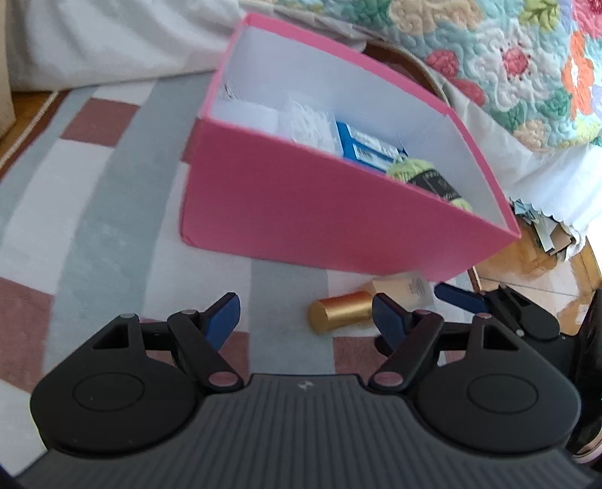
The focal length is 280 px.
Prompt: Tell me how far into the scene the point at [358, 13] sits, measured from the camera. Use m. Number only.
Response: 0.265

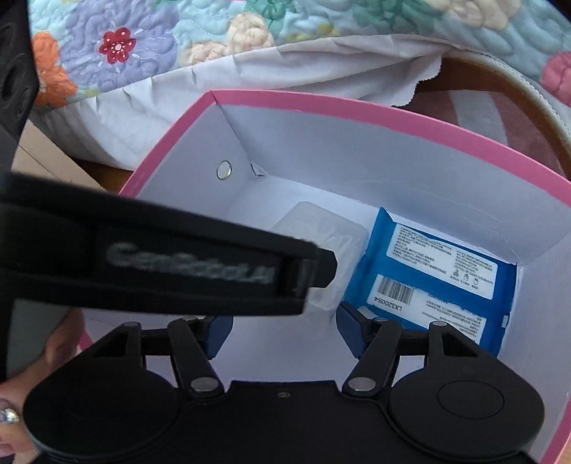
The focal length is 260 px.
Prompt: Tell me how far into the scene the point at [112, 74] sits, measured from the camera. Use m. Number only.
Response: 0.215

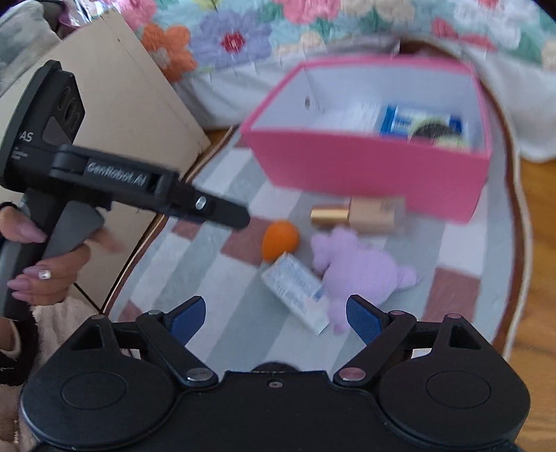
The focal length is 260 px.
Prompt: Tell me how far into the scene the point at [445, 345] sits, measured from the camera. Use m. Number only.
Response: 0.063

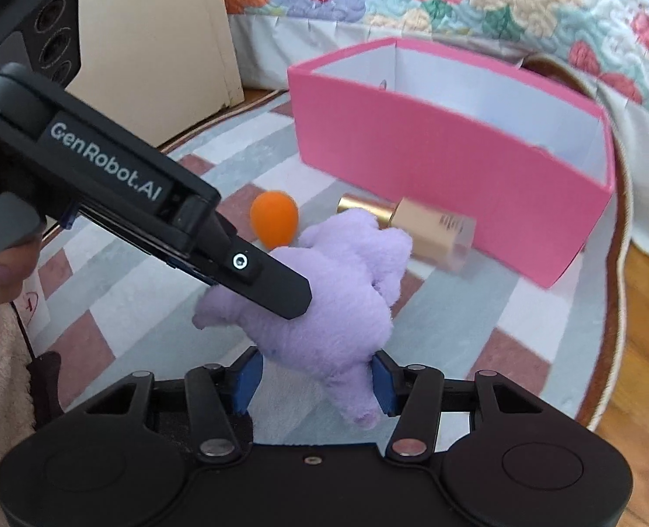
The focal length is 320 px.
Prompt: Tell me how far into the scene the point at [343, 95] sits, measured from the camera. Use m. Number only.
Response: 0.247

